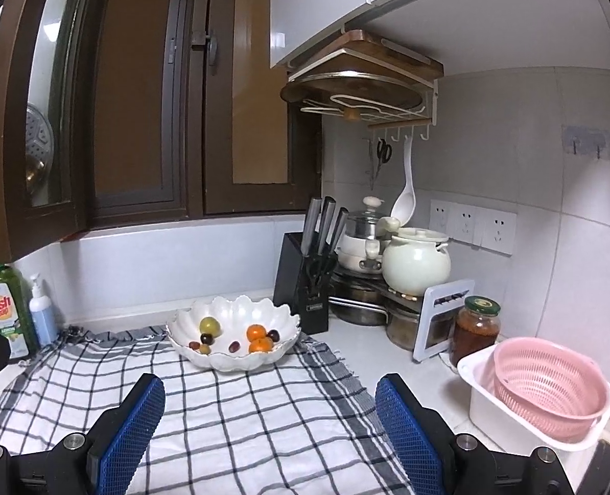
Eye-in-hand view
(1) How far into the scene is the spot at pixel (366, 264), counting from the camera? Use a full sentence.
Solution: The distance from the camera to the spot at pixel (366, 264) is 76.9 centimetres.
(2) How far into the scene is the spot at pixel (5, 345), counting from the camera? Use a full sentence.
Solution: The distance from the camera to the spot at pixel (5, 345) is 9.6 centimetres.
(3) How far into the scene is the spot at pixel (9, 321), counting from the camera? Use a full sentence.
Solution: The distance from the camera to the spot at pixel (9, 321) is 44.2 centimetres.
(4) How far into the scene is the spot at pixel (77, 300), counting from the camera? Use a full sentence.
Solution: The distance from the camera to the spot at pixel (77, 300) is 61.8 centimetres.
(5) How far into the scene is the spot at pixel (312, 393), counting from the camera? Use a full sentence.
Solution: The distance from the camera to the spot at pixel (312, 393) is 51.0 centimetres.
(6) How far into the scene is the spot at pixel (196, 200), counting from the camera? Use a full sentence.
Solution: The distance from the camera to the spot at pixel (196, 200) is 79.3 centimetres.
